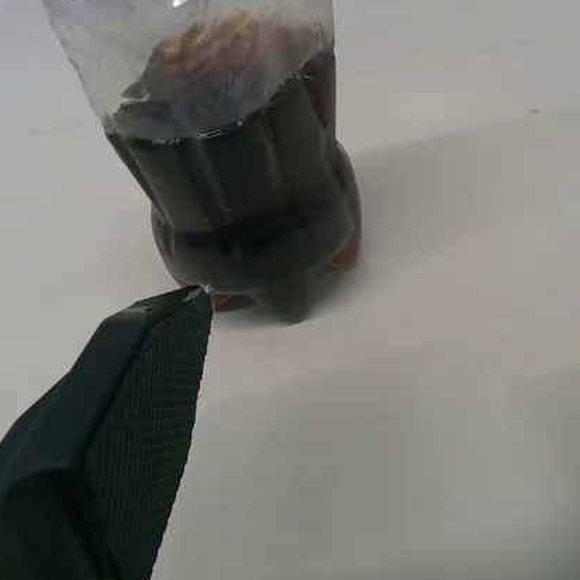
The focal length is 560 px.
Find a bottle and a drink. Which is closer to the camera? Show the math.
Bottle: pixel (190, 17), depth ≈ 12.2 cm
Drink: pixel (256, 207), depth ≈ 14.8 cm
Depths: 12.2 < 14.8
Closer: bottle
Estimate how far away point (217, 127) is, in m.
0.13
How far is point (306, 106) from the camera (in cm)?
14.3
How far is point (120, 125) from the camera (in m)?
0.13
